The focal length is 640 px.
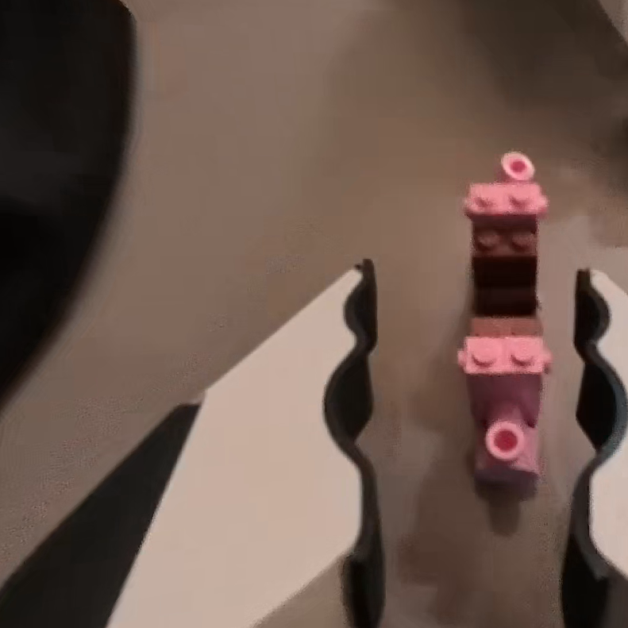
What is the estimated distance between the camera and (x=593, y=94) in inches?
8.11

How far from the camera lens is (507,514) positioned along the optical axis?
0.15 m

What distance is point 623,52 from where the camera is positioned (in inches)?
8.32

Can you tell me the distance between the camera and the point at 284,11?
265 millimetres

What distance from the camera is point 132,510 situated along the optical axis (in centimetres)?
8.4

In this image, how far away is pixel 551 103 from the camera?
20.9cm
